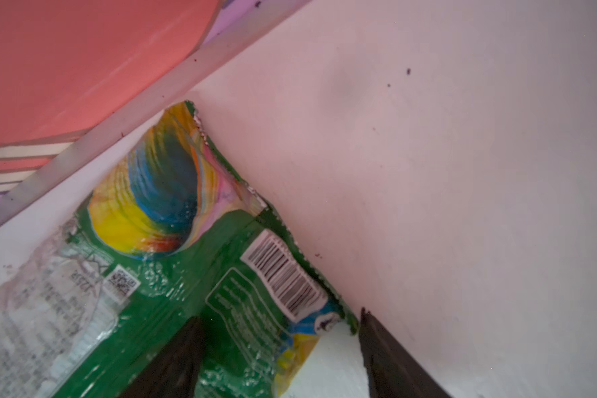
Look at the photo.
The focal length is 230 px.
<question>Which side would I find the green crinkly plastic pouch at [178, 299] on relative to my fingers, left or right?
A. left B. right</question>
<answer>A</answer>
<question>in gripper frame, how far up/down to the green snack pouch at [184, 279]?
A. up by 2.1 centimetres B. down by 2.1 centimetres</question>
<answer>A</answer>
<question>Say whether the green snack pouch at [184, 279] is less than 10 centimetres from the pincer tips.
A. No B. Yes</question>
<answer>B</answer>
